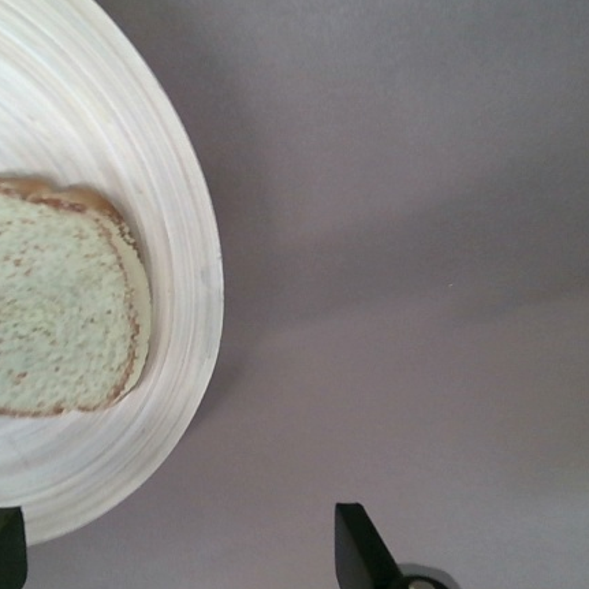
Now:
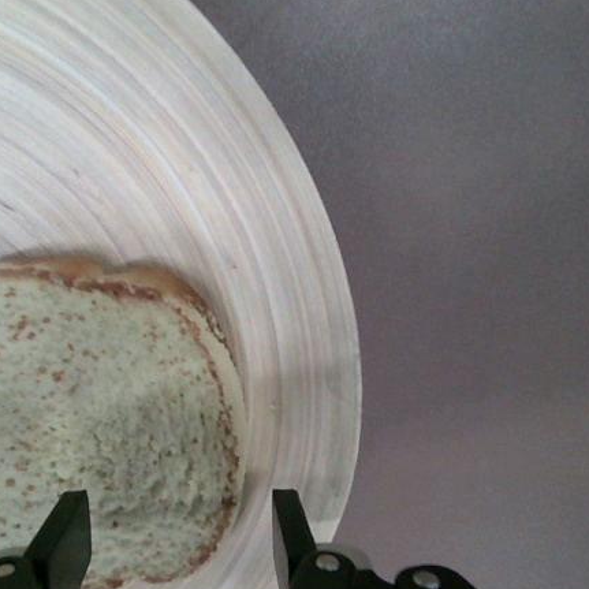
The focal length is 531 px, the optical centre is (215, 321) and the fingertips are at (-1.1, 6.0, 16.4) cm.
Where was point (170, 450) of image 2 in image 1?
[92, 318]
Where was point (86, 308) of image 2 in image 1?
[35, 215]
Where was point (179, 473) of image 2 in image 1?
[99, 334]
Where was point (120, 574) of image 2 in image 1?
[61, 404]
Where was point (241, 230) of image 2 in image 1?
[143, 166]
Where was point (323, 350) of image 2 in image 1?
[198, 254]
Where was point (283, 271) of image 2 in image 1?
[171, 197]
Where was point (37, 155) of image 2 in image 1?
[4, 104]
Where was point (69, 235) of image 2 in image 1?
[27, 163]
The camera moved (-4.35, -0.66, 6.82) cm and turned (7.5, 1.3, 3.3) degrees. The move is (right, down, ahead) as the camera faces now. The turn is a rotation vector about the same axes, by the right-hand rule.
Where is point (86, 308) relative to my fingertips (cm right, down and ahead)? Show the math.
Same point in image 1: (35, 215)
Lens distortion: small
Without the rotation = (35, 215) rotated by (-7.5, -1.3, -3.3) degrees = (21, 296)
Disparity in x = 21 - 86 = -65 px
Pixels from centre = 21 - 215 = -194 px
Depth = (focal length * move right - pixels from centre * move ahead) / disparity = (531 * (-4.35) - (-194) * 6.82) / (-65) = (-2309.85 - (-1323.08)) / (-65) = -986.77 / (-65) = 15.2 cm
Right of the camera = (x - centre x) * depth / focal length = (86 - 215) * 15.2 / 531 = -3.7 cm
Down from the camera = (y - centre y) * depth / focal length = (308 - 321) * 15.2 / 531 = -0.4 cm
From the fingertips = (right, down, depth) - fingertips = (-3.7, -0.4, 15.2) - (-1.1, 6.0, 16.4) = (-2.6, -6.4, -1.2) cm
Would the fingertips close on that exact spot? no
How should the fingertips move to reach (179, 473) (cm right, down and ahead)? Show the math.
Same point in image 1: (99, 334)
Lens distortion: small
Without the rotation = (99, 334) rotated by (-7.5, -1.3, -3.3) degrees = (88, 412)
Disparity in x = 88 - 179 = -91 px
Pixels from centre = 88 - 215 = -127 px
Depth = (focal length * move right - pixels from centre * move ahead) / disparity = (531 * (-4.35) - (-127) * 6.82) / (-91) = (-2309.85 - (-866.14)) / (-91) = -1443.71 / (-91) = 15.9 cm
Right of the camera = (x - centre x) * depth / focal length = (179 - 215) * 15.9 / 531 = -1.1 cm
Down from the camera = (y - centre y) * depth / focal length = (473 - 321) * 15.9 / 531 = 4.6 cm
From the fingertips = (right, down, depth) - fingertips = (-1.1, 4.6, 15.9) - (-1.1, 6.0, 16.4) = (0.0, -1.4, -0.5) cm
Would the fingertips close on that exact spot? maybe
